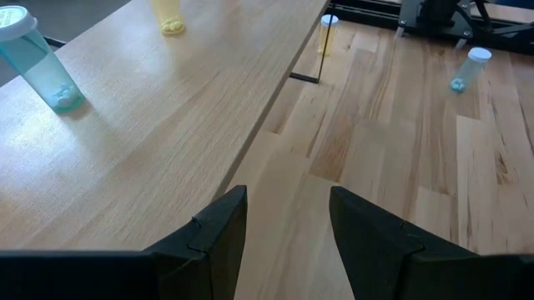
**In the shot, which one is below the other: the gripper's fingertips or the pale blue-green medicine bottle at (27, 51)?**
The gripper's fingertips appear below the pale blue-green medicine bottle at (27, 51) in the shot.

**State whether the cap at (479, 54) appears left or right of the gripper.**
Looks like right.

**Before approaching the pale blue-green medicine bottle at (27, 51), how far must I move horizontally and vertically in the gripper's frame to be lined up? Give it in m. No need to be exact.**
It's 0.15 m to the left and 0.06 m up in the gripper's frame.

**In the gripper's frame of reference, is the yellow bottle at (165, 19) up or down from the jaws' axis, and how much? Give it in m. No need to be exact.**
The up/down offset of the yellow bottle at (165, 19) from the tool axis, in the gripper frame, is 0.09 m up.

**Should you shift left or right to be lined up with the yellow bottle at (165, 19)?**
Easy: left.

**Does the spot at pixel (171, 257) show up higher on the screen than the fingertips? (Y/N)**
N.

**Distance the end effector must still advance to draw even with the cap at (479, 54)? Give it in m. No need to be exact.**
Around 0.30 m forward.

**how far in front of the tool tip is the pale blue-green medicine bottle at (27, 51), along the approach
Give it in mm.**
Roughly 73 mm ahead of the tips.

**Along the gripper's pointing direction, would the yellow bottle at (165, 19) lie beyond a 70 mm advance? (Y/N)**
Y.

